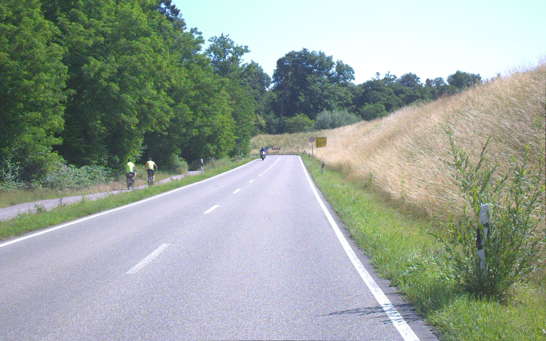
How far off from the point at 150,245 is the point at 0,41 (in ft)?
101

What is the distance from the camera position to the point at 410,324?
8.72m

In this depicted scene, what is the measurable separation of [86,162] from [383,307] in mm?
44549

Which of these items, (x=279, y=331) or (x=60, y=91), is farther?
(x=60, y=91)

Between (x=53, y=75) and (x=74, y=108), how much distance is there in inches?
426

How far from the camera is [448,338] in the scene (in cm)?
802

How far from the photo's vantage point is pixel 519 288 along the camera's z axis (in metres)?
9.08

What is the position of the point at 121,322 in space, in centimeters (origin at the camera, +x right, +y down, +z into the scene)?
(-135, 139, 880)

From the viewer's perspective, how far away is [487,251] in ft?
30.5

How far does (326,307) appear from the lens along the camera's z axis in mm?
9642

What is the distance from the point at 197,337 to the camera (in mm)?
8054

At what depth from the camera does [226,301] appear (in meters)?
9.98

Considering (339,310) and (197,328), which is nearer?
(197,328)

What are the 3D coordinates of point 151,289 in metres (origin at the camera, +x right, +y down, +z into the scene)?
(-1.34, 1.36, 10.91)

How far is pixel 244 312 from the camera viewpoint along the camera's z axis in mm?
9386

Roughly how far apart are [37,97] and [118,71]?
9.21 metres

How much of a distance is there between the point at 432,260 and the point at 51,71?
109 feet

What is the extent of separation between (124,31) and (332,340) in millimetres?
46022

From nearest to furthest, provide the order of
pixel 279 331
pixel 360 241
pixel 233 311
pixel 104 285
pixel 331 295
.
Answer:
pixel 279 331 → pixel 233 311 → pixel 331 295 → pixel 104 285 → pixel 360 241

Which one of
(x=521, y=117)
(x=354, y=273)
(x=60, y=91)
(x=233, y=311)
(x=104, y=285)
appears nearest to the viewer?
(x=233, y=311)

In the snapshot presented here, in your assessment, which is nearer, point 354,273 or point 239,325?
point 239,325

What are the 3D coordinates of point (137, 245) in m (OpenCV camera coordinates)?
(-2.18, 1.28, 15.91)

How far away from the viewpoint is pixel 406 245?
13975 mm
